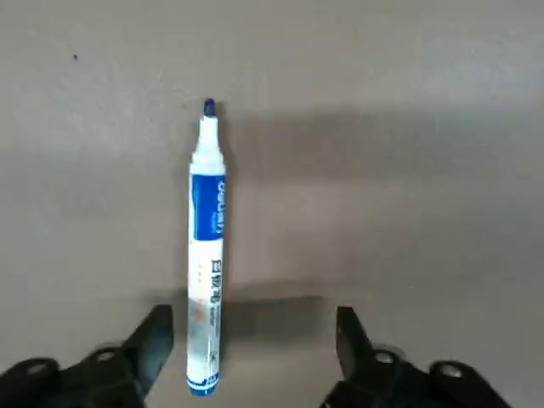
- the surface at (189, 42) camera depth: 13.7 cm
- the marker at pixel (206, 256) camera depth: 14.4 cm
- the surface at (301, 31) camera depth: 13.7 cm
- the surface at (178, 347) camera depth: 16.7 cm
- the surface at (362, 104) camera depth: 14.4 cm
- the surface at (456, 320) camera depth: 16.7 cm
